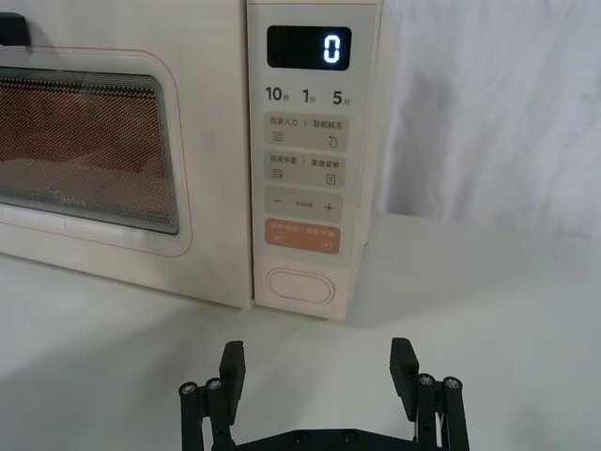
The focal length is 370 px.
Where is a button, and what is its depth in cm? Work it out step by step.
Pixel: (291, 284)
Endpoints: (267, 280), (333, 291)
Size in pixels = sqrt((333 - 267)^2 + (291 - 280)^2) = 67 px
True size ≈ 5.6 cm
Depth = focal length * true size / size in pixels = 370 * 5.6 / 67 = 30.9 cm
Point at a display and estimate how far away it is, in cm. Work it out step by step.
Pixel: (295, 47)
Endpoints: (267, 46), (349, 49)
Size in pixels = sqrt((349 - 267)^2 + (49 - 46)^2) = 82 px
True size ≈ 5.1 cm
Depth = focal length * true size / size in pixels = 370 * 5.1 / 82 = 23.0 cm
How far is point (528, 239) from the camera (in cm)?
48.3
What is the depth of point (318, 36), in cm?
22.1
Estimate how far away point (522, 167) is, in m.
0.552
